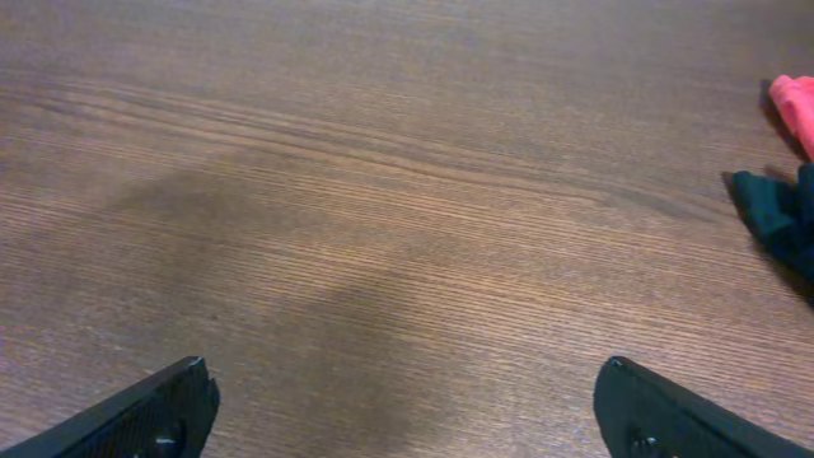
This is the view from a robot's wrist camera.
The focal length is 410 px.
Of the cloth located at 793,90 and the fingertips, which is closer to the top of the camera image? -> the cloth located at 793,90
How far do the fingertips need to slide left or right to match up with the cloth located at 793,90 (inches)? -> right: 10.9
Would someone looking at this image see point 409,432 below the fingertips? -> yes
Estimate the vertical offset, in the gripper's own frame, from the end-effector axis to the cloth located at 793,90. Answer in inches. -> up: 1.5
